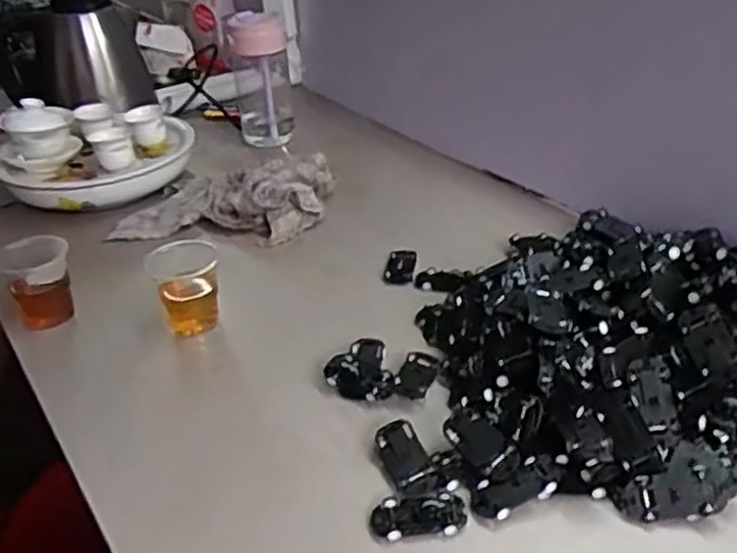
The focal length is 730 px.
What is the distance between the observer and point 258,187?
85.7 cm

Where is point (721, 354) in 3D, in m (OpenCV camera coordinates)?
(0.251, 0.056, 0.506)

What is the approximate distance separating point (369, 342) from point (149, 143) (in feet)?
1.584

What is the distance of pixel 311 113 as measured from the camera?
1190mm

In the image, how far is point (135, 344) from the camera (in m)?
0.699

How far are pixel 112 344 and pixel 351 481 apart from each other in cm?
29.6

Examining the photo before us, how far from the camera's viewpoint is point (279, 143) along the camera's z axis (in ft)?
3.468

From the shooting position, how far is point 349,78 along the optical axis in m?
1.331

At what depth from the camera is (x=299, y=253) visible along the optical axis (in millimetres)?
833

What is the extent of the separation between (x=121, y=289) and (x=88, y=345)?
0.288ft

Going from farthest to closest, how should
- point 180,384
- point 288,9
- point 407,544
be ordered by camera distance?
point 288,9 → point 180,384 → point 407,544

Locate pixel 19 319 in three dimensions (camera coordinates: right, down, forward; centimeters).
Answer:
(-33.5, 4.2, 71.6)

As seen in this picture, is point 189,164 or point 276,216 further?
point 189,164

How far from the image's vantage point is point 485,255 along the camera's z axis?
2.478 ft

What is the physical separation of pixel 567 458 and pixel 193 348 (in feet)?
1.171

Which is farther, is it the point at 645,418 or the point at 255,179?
the point at 255,179

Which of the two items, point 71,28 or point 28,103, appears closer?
point 28,103

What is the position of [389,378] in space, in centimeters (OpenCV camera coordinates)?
(1.8, 8.5, 60.9)

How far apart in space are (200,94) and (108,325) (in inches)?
20.67

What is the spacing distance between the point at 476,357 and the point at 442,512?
14.6 centimetres

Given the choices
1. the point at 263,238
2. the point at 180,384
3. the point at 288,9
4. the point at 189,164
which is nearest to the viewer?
the point at 180,384

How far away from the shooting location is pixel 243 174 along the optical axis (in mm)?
895

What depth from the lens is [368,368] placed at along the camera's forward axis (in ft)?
2.044
